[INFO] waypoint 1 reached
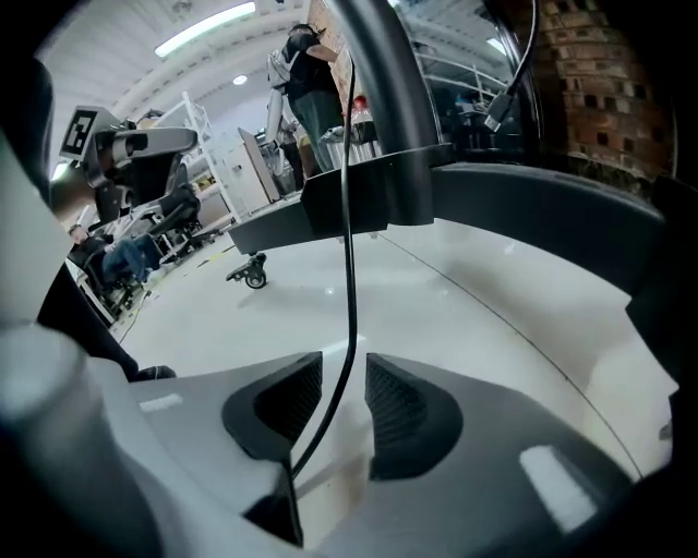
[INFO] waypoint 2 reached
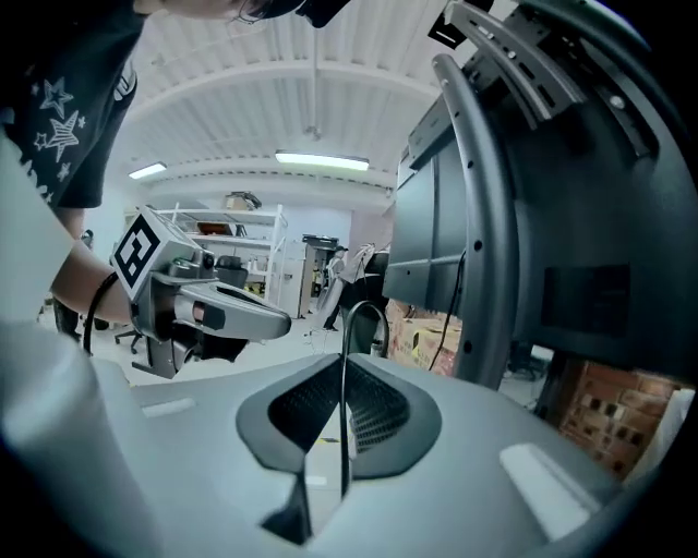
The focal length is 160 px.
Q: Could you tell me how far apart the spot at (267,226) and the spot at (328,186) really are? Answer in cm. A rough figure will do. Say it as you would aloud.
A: One hundred twenty centimetres.
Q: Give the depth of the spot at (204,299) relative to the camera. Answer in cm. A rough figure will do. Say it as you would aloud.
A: Eleven centimetres.
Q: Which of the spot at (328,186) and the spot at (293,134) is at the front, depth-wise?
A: The spot at (293,134).
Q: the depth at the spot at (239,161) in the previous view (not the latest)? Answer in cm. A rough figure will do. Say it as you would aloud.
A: Two hundred thirty-seven centimetres.
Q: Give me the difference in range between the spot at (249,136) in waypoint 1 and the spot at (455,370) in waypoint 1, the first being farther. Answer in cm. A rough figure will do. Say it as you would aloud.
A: Two hundred fifteen centimetres.
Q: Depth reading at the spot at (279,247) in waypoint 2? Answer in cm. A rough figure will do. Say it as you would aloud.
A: Two hundred thirty-five centimetres.
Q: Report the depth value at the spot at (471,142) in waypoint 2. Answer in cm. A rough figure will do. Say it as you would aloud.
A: Thirteen centimetres.
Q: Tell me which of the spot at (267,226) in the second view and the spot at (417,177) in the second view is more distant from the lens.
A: The spot at (267,226) in the second view.
